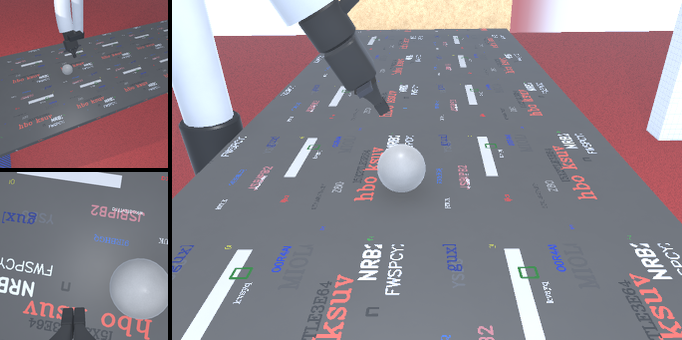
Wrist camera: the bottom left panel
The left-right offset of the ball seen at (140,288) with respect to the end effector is 5.3 cm right.
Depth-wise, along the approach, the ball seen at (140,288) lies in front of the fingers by 2.5 cm.
